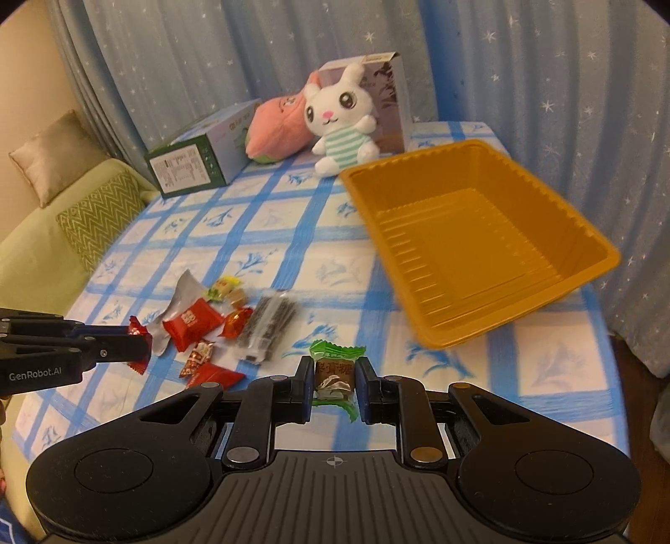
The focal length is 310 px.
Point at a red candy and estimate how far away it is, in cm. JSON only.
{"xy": [201, 318], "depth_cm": 33.5}
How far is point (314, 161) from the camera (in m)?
0.59
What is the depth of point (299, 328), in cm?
31.8
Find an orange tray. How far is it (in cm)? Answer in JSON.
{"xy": [478, 244], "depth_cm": 33.4}
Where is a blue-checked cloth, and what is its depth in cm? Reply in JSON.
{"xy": [282, 227], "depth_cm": 44.5}
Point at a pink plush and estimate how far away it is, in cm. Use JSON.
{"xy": [277, 133], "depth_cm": 55.7}
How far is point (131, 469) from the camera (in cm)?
4.4
